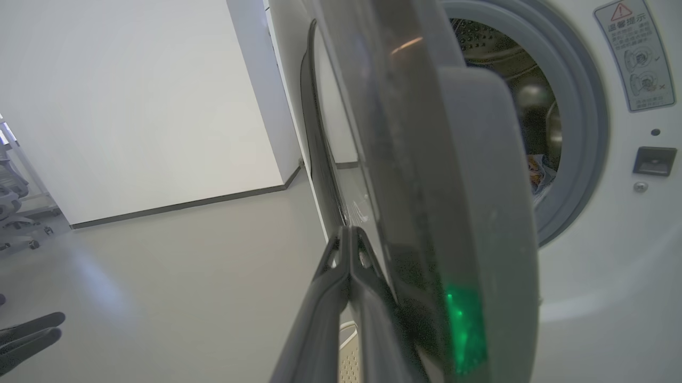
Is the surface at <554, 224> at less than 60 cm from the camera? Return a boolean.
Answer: true
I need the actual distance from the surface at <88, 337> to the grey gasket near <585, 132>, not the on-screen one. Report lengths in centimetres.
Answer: approximately 120.9 cm
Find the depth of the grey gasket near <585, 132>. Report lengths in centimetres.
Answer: approximately 20.0 cm
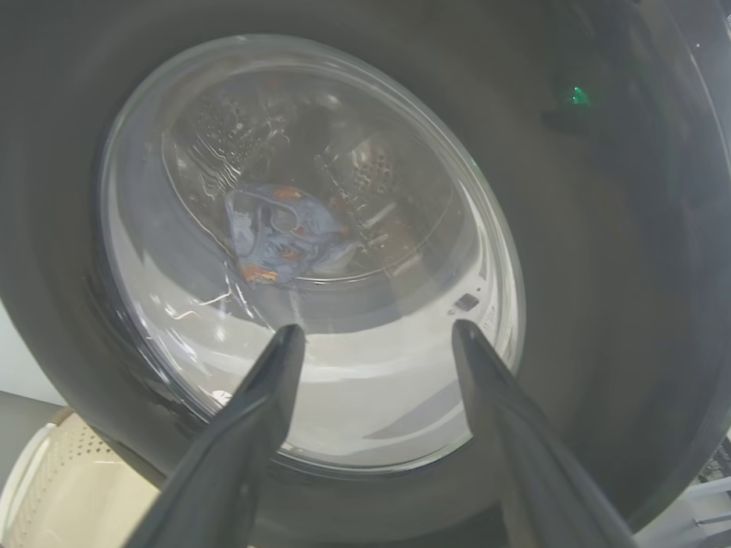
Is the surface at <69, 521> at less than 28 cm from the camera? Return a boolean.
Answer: false
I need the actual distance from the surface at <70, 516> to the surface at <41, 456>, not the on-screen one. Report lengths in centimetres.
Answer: approximately 14.2 cm
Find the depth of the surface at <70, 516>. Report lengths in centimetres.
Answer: approximately 45.4 cm
